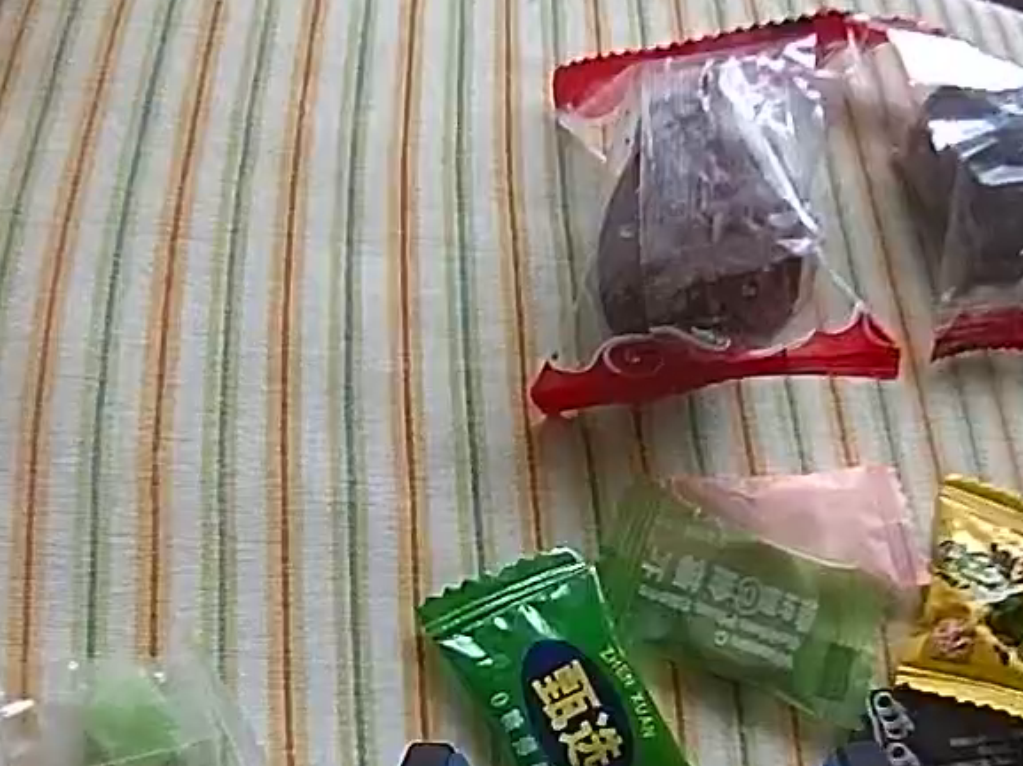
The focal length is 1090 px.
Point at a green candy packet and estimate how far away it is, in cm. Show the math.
Location: (534, 646)
Edge pixels: (506, 747), (637, 676)
Size in pixels = sqrt((637 - 506)**2 + (747 - 676)**2) = 149 px
Physical size ~ 2.1 cm
Distance = focal length * physical size / size in pixels = 1090 * 2.1 / 149 = 15.4 cm
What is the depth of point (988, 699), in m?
0.165
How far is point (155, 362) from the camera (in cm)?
15.1
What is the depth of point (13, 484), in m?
0.137
